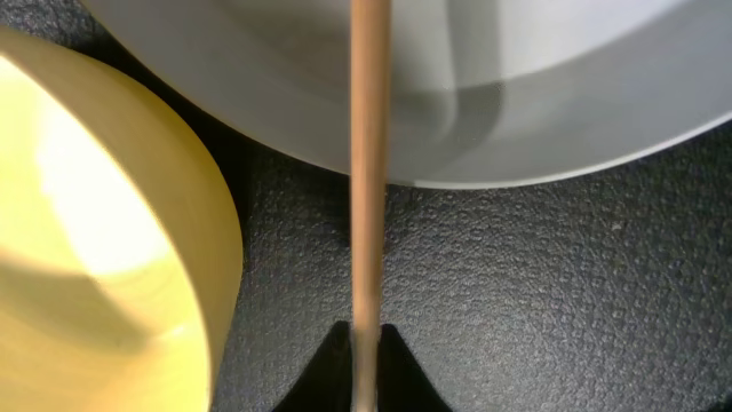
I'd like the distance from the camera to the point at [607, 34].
Estimated at 8.5 cm.
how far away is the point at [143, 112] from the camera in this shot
Close to 7.7 cm.
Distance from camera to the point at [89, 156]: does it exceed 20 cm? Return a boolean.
false
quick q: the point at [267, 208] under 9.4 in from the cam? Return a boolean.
true
